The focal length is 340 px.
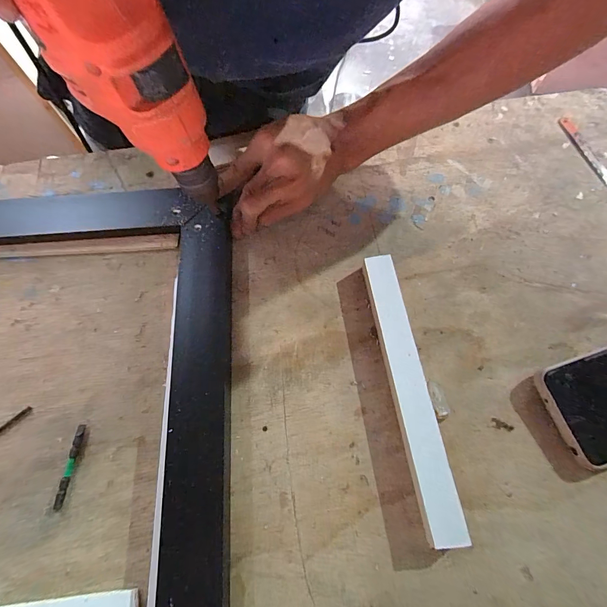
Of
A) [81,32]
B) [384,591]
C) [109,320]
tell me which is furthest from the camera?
[109,320]

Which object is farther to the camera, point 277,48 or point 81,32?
point 277,48

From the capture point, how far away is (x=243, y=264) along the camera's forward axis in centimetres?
33.4

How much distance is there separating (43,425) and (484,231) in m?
0.439

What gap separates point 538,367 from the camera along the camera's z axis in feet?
0.922

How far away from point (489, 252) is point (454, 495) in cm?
21.9

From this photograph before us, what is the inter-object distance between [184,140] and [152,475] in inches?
9.89

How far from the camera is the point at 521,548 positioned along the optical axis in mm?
241

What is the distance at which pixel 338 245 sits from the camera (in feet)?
1.116

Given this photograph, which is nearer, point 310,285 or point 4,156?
point 310,285

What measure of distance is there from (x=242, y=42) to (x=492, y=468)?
0.391m

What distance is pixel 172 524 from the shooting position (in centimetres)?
24.3

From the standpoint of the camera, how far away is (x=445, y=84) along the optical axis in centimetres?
28.0

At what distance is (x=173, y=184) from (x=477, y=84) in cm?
30.5

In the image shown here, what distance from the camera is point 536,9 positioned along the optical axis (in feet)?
0.807

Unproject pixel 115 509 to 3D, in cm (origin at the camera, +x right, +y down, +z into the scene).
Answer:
(-14.6, 16.0, 26.3)

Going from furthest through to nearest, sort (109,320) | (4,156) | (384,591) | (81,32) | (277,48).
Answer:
(4,156)
(109,320)
(277,48)
(384,591)
(81,32)

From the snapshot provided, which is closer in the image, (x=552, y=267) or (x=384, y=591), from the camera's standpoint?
(x=384, y=591)

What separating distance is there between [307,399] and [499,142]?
35.4 cm

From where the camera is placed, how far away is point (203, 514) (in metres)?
0.256

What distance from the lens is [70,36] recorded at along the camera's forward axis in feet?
0.539

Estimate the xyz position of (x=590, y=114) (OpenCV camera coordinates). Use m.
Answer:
(0.334, -0.220, 0.393)

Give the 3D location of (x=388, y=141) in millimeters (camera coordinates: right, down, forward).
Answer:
(80, -153, 318)
